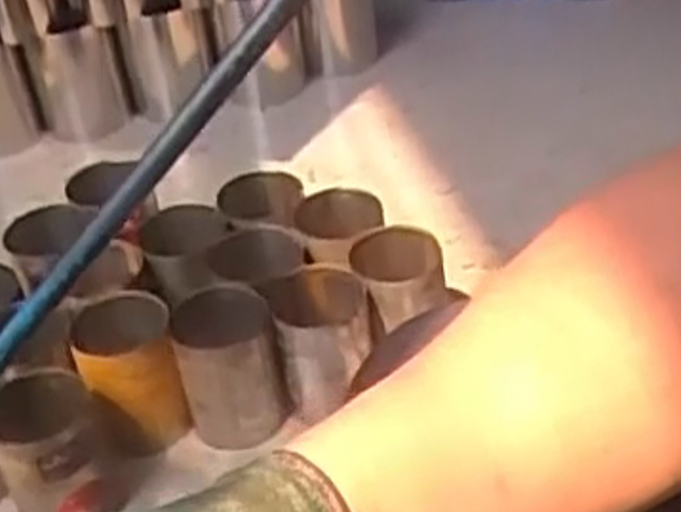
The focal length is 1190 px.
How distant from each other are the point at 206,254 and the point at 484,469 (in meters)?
0.830

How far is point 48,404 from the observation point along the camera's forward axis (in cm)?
108.7

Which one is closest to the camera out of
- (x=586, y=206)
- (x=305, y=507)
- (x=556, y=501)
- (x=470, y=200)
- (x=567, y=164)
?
(x=305, y=507)

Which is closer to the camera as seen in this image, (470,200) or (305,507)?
(305,507)

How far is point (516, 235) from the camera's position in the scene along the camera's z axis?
1399 mm

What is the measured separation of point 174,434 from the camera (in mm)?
1152

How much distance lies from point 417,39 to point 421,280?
0.721m

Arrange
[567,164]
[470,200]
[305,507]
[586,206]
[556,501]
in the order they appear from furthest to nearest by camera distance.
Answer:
[567,164], [470,200], [586,206], [556,501], [305,507]

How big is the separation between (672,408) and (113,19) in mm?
1336

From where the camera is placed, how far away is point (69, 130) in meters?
1.756

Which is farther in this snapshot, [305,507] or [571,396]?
[571,396]

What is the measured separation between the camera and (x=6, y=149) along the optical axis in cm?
171.7

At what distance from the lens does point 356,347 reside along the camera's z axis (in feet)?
3.712

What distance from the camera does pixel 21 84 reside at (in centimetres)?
167.5

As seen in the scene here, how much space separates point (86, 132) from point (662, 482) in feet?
4.857

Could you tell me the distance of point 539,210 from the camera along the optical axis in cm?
144.0

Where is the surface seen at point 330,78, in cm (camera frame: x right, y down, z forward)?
(-1.4, -24.7, 166.7)

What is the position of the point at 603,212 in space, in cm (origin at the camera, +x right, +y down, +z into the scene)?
(9.6, -1.6, 43.1)

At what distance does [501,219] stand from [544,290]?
3.241ft

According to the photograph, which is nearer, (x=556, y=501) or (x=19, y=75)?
(x=556, y=501)

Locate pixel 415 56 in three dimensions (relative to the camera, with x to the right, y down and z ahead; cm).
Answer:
(11.0, -29.2, 173.4)

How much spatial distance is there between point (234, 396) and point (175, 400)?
63 mm

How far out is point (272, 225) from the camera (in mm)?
1234
